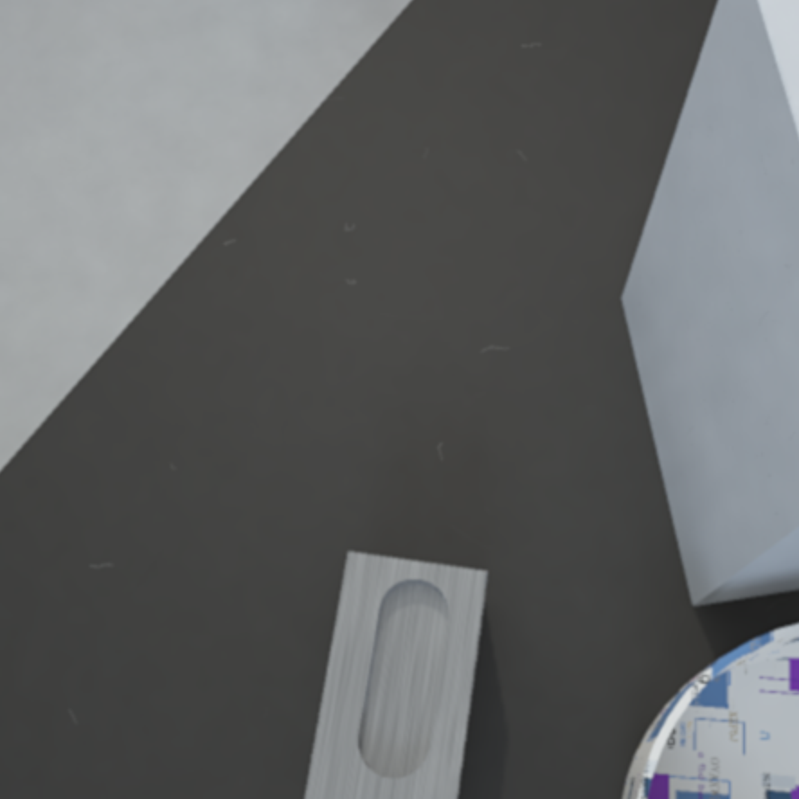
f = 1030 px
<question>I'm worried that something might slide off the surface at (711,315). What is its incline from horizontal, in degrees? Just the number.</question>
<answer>90</answer>
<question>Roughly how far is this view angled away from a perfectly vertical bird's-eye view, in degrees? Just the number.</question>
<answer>21</answer>
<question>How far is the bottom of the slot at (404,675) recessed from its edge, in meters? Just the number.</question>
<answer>0.011</answer>
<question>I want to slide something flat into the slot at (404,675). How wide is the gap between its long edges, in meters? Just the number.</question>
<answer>0.030</answer>
